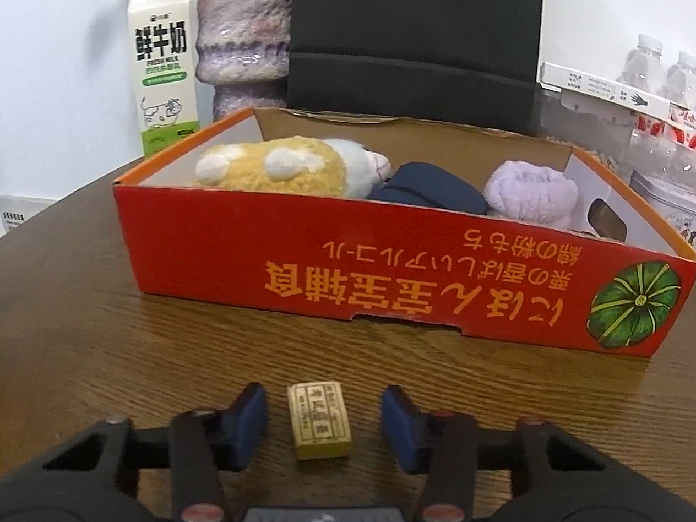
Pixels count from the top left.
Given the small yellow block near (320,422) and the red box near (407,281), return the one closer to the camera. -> The small yellow block
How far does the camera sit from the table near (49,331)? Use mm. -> 205 millimetres
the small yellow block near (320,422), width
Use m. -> 0.022 metres
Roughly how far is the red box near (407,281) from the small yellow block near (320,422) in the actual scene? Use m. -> 0.080 metres
